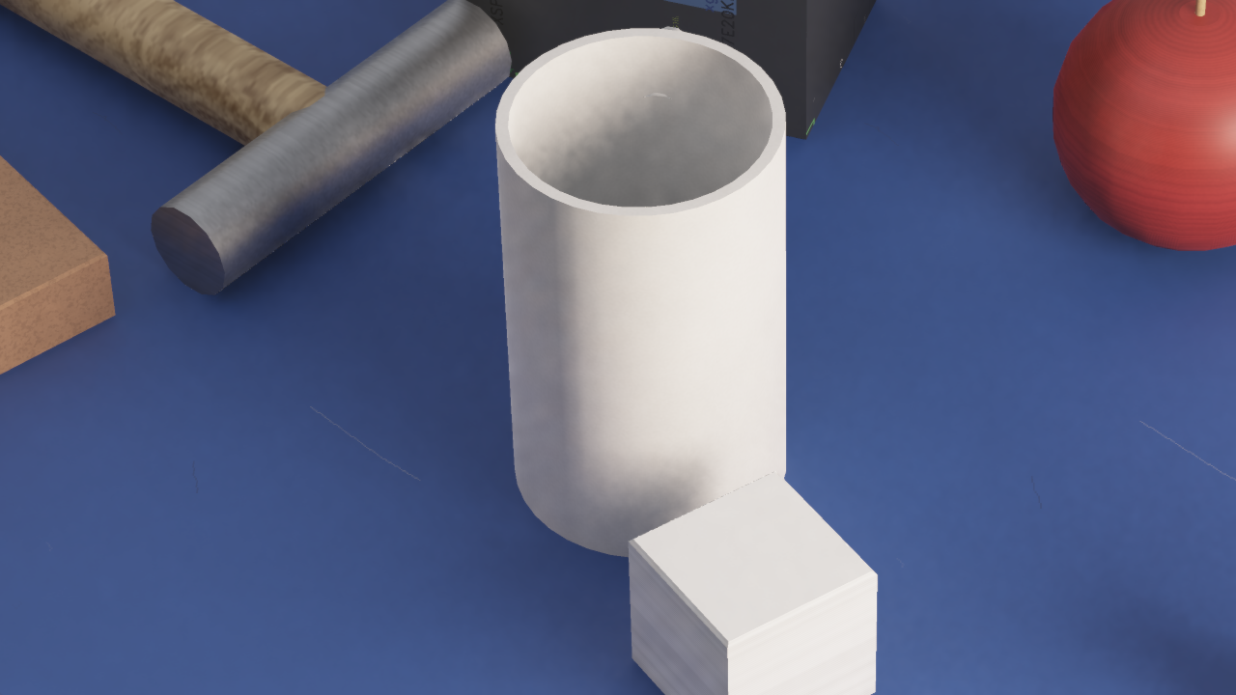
(1) How far is the mug at pixel column 642, row 291 located from the hammer at pixel column 278, row 116 (m)? Tell me briefly.
Solution: About 0.19 m.
(2) What's the range from the camera to the point at column 1171, row 120 (m)? Tell me briefly.
Solution: Roughly 1.19 m from the viewpoint.
(3) what depth is the cube at pixel column 752, row 600 at
Answer in m. Tell me briefly.
Solution: Estimated at 1.09 m.
(4) Could you estimate how far the mug at pixel column 642, row 291 is from the camera (m)? Tell me briefly.
Solution: About 1.10 m from the camera.
(5) Distance of the point at column 123, row 375 from the lens (m)? Answer in a sentence.
Solution: It's about 1.21 m away.
(6) What's the camera's distance to the point at column 734, row 203 (m)? Answer in a sentence.
Solution: The camera is 1.09 m from the point at column 734, row 203.
